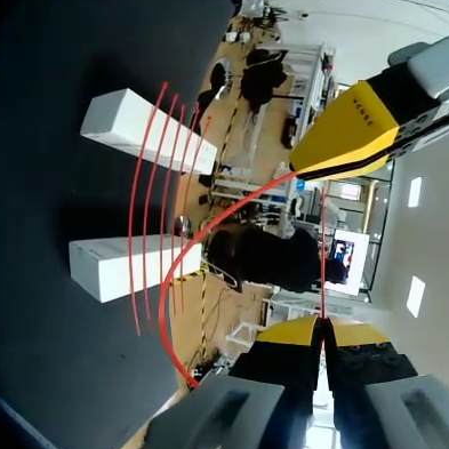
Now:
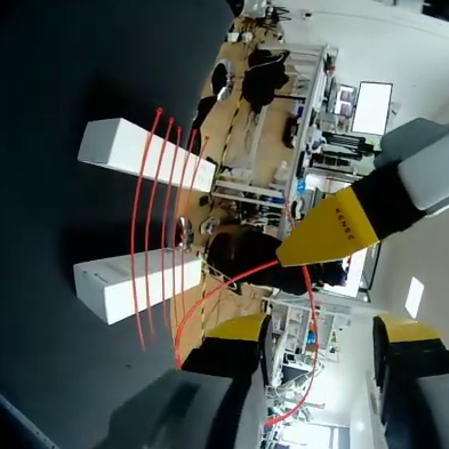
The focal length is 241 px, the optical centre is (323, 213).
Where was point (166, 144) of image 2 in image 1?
[169, 121]
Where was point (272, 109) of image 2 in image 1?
[270, 108]
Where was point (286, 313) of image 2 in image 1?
[286, 314]
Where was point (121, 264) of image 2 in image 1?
[118, 243]
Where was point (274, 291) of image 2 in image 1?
[275, 291]
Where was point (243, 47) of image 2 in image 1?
[241, 47]
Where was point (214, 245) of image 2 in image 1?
[213, 242]
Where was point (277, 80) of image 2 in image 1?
[275, 78]
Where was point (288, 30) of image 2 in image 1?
[285, 31]
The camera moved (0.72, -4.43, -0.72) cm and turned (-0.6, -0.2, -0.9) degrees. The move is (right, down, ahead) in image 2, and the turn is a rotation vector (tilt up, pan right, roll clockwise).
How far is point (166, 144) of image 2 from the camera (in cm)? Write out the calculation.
Same point in image 1: (169, 121)
Lens distortion: too large to triangulate
Depth ~ 30.8 cm
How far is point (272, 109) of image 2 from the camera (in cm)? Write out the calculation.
Same point in image 1: (270, 108)
Lens distortion: too large to triangulate
Depth ~ 306.0 cm
